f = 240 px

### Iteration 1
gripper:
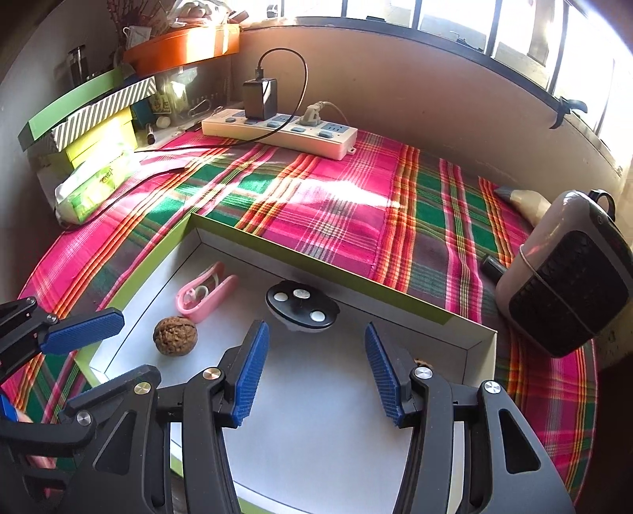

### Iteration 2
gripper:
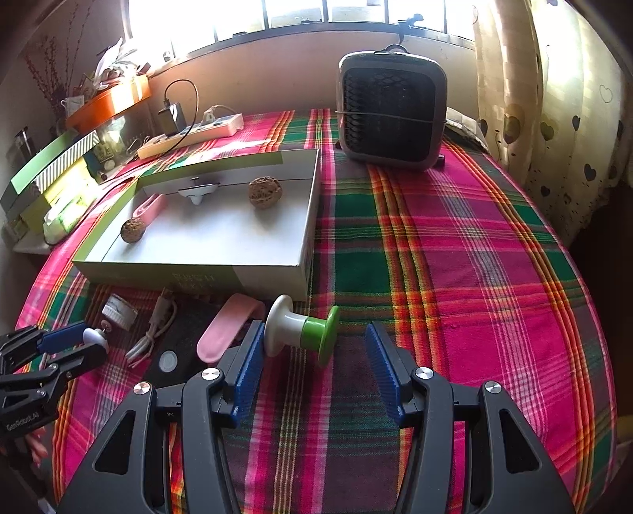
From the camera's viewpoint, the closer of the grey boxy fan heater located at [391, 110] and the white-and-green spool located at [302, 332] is the white-and-green spool.
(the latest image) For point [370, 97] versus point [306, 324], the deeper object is point [370, 97].
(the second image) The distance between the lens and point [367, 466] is 0.09 m.
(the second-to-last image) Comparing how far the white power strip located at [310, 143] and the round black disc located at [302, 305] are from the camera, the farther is the white power strip.
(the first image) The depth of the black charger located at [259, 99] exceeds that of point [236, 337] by 0.14 m.
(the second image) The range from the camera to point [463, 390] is 0.07 m.
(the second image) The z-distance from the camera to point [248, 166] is 0.23 m.
